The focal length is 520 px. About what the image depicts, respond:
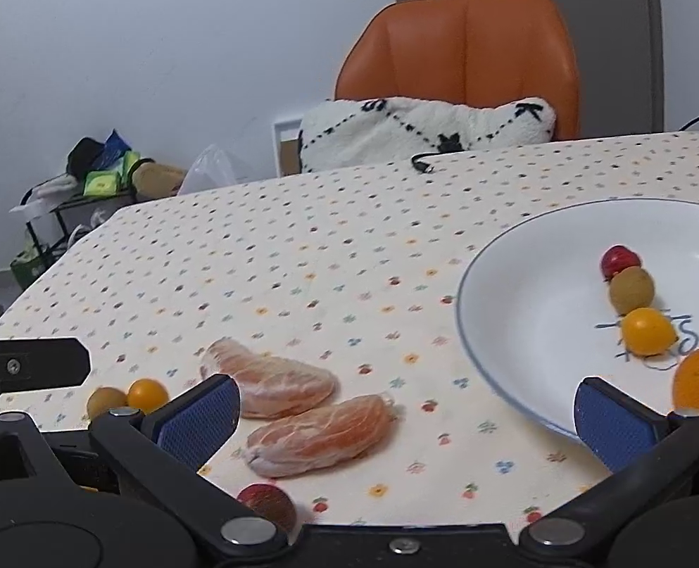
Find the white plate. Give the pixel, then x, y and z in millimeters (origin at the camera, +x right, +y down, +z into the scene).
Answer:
[531, 296], at (100, 8, 281)

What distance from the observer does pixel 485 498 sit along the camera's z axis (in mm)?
197

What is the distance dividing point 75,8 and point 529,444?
213.2cm

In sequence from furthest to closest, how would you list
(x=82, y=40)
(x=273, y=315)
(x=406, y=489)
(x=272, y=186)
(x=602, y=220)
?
1. (x=82, y=40)
2. (x=272, y=186)
3. (x=273, y=315)
4. (x=602, y=220)
5. (x=406, y=489)

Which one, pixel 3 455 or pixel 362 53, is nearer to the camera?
pixel 3 455

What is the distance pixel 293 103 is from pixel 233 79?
0.234m

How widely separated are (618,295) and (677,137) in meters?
0.338

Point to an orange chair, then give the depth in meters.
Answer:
[464,53], 0.904 meters

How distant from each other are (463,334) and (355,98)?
0.816 meters

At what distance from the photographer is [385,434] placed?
240 mm

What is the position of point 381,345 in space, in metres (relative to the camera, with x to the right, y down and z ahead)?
(0.018, 0.035, 0.298)

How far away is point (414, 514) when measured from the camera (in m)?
0.198

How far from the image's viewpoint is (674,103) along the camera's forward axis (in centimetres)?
140.8

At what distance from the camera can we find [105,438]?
8.0 cm

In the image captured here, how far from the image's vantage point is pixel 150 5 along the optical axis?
1.600 m

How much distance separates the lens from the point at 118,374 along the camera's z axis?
0.324 m

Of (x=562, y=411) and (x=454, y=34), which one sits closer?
(x=562, y=411)

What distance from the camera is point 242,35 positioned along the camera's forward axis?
5.342 ft

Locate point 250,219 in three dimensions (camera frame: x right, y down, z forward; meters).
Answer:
(-0.095, -0.061, 0.499)
